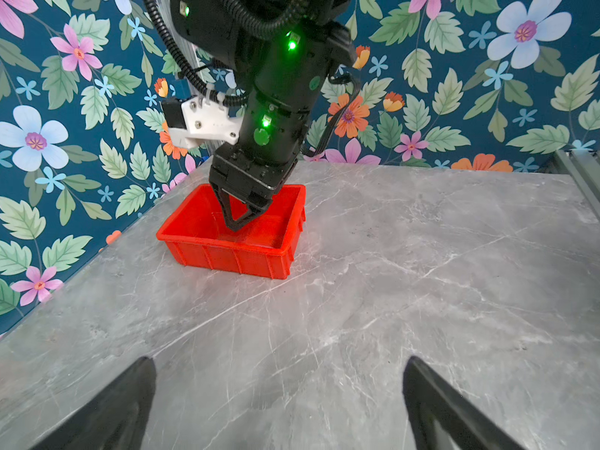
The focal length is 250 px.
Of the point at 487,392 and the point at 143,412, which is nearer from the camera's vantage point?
the point at 143,412

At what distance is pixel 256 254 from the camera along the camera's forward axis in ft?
1.016

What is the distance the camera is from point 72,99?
0.401 meters

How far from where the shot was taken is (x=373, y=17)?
0.427 meters

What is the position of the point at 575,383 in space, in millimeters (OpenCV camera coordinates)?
(233, 125, 225)

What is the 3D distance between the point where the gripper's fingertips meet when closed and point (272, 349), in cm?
19.4

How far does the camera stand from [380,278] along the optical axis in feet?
1.055

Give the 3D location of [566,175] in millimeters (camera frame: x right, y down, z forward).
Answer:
(422, -74, 420)

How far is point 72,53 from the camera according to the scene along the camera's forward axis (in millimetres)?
391

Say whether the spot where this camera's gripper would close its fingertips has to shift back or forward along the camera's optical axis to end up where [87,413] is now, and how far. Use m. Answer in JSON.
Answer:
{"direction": "back", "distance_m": 0.033}

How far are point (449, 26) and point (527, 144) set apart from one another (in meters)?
0.246

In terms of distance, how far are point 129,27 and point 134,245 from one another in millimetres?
392

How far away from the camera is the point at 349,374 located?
0.812ft

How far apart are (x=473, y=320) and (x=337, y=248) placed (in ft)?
0.562

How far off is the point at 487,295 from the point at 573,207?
0.695ft

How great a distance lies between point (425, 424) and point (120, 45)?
25.58 inches

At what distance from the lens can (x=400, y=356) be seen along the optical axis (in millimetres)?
255

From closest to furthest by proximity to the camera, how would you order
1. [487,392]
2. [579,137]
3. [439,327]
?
[487,392], [439,327], [579,137]

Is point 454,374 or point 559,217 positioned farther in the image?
point 559,217

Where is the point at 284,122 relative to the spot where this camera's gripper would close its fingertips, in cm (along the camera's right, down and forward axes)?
(-0.8, -13.0, 11.4)

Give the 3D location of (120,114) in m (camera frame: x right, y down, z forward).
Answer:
(-0.352, -0.202, 0.474)

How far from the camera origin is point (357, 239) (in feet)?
1.235

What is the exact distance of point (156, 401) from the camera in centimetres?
24.6

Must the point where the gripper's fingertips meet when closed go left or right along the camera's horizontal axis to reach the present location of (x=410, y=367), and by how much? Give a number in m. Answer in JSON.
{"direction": "right", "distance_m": 0.045}

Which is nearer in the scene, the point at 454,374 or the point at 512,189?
the point at 454,374

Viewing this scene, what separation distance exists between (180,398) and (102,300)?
20.1cm

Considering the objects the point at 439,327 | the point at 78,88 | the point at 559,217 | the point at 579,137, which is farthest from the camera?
the point at 579,137
